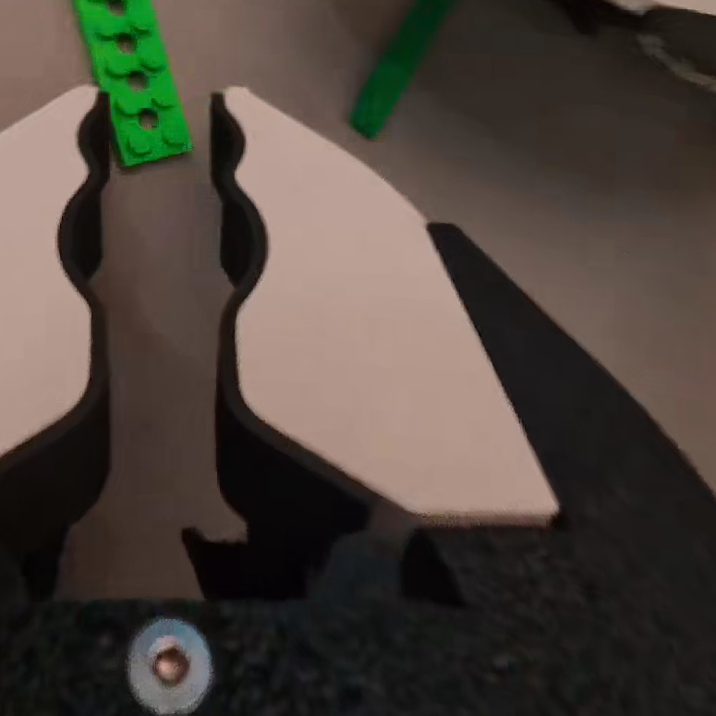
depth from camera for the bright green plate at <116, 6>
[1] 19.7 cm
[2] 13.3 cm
2
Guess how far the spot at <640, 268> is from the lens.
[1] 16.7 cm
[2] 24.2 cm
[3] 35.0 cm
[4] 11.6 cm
2
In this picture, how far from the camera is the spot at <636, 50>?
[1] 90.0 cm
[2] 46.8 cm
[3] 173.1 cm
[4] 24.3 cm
4
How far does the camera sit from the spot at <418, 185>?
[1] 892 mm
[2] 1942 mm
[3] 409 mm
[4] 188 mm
4
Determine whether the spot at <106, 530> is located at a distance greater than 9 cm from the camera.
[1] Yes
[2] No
1
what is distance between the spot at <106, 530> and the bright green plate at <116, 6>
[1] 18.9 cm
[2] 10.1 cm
2
